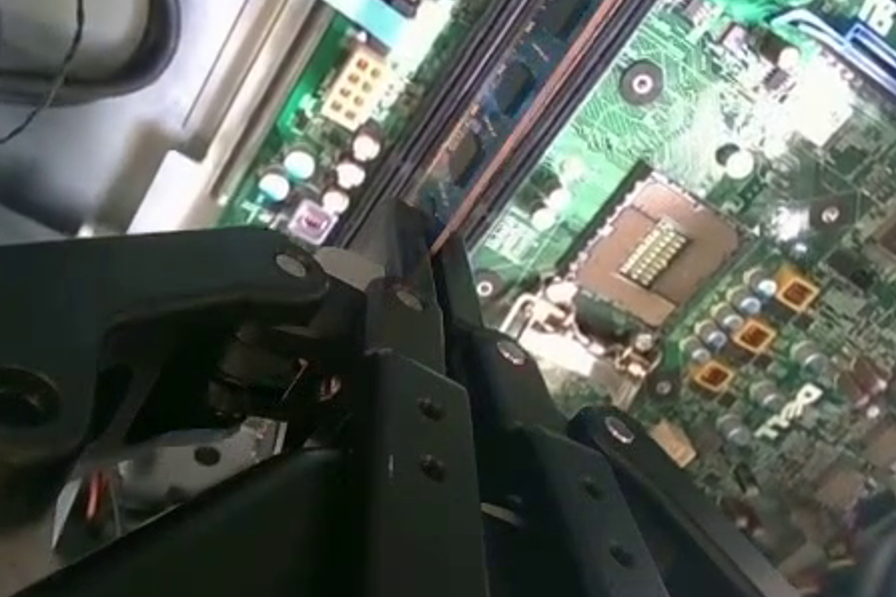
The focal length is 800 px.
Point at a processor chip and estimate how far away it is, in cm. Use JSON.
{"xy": [662, 243], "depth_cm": 23.8}
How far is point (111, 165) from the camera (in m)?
0.236
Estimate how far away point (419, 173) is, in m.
0.219
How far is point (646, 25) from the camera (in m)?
0.207
